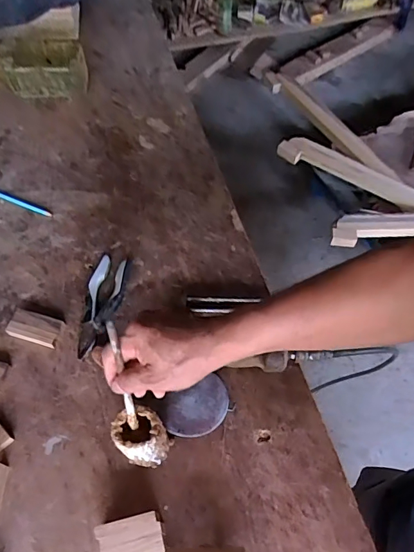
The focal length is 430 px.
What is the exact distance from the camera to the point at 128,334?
0.437 metres

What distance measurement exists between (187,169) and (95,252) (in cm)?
25.2

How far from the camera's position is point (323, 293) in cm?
41.4

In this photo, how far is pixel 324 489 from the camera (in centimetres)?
55.6

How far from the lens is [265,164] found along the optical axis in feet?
6.636

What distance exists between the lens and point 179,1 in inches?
90.56

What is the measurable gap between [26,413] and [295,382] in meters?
0.420

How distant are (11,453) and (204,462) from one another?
0.286 metres

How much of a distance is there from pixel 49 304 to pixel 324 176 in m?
1.267

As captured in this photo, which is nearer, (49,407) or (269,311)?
(269,311)

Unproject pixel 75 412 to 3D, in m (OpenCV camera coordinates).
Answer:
(-0.203, 0.215, 0.650)

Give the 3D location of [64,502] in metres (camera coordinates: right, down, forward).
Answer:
(-0.206, 0.324, 0.567)

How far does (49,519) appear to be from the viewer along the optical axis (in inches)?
21.77

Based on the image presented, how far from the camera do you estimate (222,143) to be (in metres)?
2.009

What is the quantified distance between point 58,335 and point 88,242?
19.4cm

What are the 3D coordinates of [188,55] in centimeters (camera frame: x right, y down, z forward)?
(-6.6, -87.7, 220.5)

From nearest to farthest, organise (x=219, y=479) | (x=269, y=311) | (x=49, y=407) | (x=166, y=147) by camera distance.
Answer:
(x=269, y=311)
(x=219, y=479)
(x=49, y=407)
(x=166, y=147)

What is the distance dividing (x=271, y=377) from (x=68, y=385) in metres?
0.322

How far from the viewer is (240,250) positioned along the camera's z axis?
0.808m

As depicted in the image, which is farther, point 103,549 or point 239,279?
point 239,279

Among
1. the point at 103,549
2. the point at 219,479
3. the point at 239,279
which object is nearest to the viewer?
the point at 103,549

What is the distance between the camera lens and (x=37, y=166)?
954 millimetres

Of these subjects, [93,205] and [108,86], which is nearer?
[93,205]
